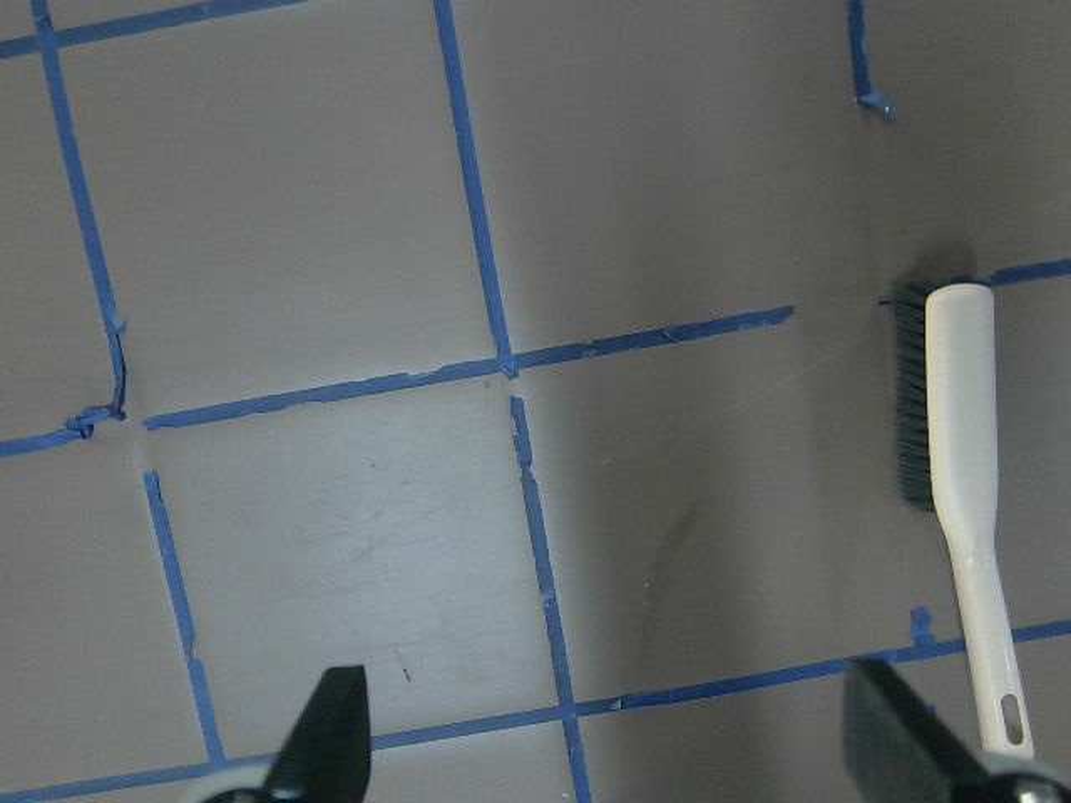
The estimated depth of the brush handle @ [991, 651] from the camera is 0.468m.
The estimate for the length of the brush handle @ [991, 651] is 0.131m.
